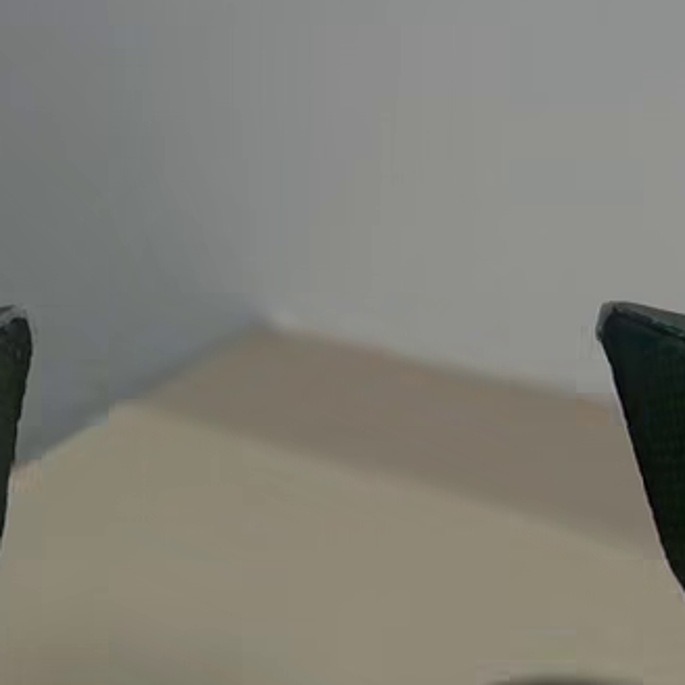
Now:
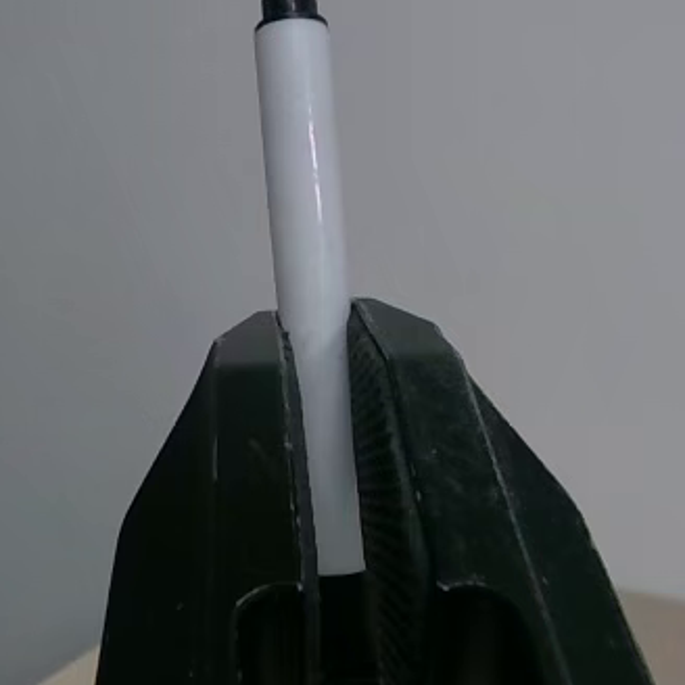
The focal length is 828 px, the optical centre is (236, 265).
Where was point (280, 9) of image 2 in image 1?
moved
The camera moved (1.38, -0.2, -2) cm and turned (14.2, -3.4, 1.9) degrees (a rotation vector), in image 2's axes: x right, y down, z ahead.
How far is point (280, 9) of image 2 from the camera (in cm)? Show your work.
In image 1: it moved, so can't triangulate
Depth by eye ≈ 9.9 cm
